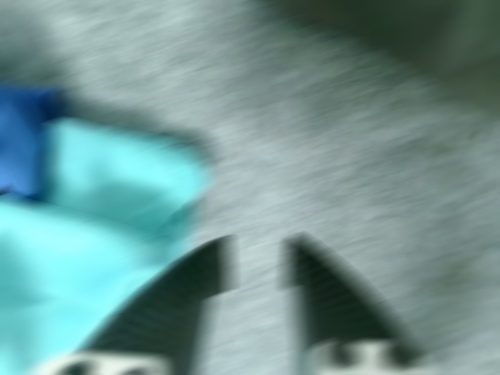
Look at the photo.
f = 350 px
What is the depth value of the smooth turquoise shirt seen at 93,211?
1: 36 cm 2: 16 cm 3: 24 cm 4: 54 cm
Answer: 2
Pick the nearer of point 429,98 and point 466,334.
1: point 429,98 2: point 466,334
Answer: 1
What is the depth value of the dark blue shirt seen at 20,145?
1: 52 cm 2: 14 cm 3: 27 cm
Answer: 2
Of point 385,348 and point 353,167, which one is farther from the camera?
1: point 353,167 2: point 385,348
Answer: 1
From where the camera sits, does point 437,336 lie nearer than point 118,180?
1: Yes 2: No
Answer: 2
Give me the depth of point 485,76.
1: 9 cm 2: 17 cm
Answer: 2
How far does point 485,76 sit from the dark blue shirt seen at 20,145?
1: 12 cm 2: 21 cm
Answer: 2
